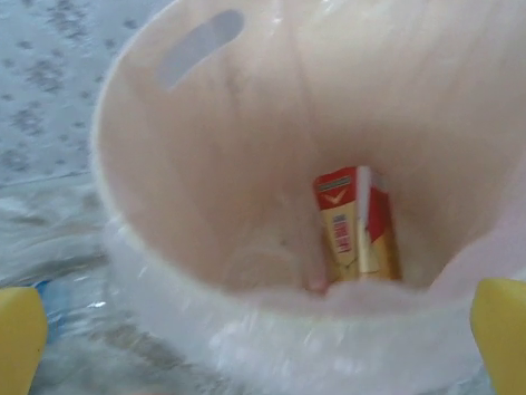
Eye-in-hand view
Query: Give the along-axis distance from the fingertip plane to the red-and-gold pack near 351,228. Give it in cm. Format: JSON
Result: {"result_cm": 26.3}
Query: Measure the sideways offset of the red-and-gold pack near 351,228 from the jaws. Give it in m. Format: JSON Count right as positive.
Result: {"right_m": 0.092}
